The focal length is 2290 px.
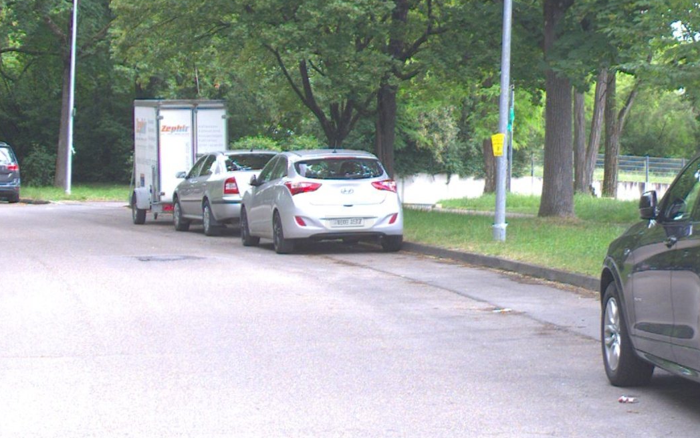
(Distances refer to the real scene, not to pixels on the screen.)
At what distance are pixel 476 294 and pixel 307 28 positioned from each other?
18.5m

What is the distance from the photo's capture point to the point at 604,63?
1224 inches

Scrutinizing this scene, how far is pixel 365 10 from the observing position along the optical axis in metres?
41.2

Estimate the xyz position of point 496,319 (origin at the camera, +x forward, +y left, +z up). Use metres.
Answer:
(21.15, -1.35, -0.92)

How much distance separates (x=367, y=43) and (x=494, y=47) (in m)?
2.46

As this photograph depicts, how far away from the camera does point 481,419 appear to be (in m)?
13.3

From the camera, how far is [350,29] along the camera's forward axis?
4145cm

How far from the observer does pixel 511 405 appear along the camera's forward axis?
45.9 ft

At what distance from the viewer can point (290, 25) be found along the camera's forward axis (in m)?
42.4

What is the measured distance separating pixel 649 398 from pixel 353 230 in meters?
17.8

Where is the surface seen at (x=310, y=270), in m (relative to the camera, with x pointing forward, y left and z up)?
(29.50, 0.51, -0.65)

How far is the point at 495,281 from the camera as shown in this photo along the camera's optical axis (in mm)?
26637

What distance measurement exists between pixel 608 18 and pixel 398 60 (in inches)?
693

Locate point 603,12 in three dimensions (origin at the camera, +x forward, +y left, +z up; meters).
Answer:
(30.60, -3.40, 2.75)

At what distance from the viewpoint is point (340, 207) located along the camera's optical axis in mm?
32061

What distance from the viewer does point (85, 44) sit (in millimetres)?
66786

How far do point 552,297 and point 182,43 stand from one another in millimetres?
26983

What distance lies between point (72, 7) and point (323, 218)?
3245cm

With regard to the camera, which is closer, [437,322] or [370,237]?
[437,322]
